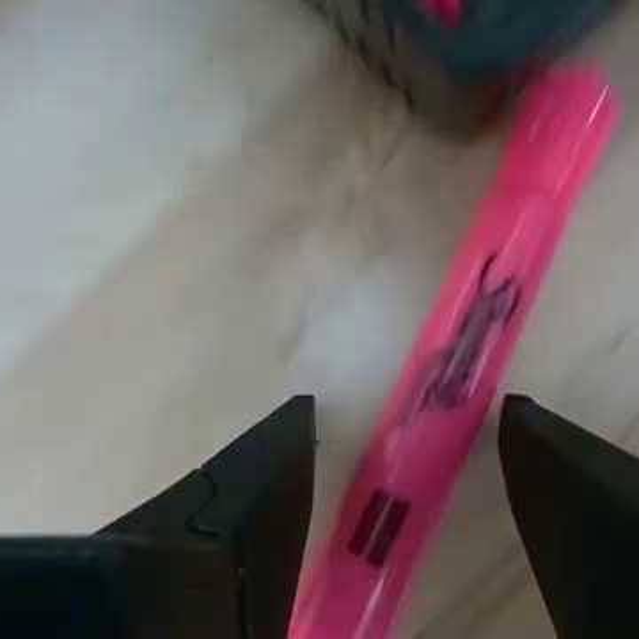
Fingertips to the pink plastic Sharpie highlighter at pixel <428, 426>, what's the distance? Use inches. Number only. 0.3
